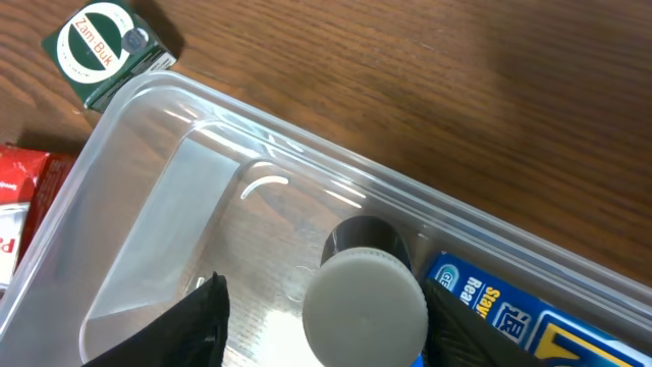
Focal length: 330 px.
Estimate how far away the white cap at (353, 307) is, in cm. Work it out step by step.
Real span ≈ 2.8 cm
Opposite edges: (304, 307), (426, 307)
Span in pixels = 426 - 304 = 122 px
Depth = focal length × real span / span in pixels = 330 × 2.8 / 122 = 7.6 cm
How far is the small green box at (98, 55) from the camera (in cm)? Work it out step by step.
Real span ≈ 6.3 cm
Opposite edges: (66, 79), (144, 23)
Span in pixels = √((144 - 66)² + (79 - 23)²) = 96 px
Depth = focal length × real span / span in pixels = 330 × 6.3 / 96 = 21.7 cm
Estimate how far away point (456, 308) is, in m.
0.07
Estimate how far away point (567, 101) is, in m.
0.18
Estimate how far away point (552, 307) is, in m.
0.13
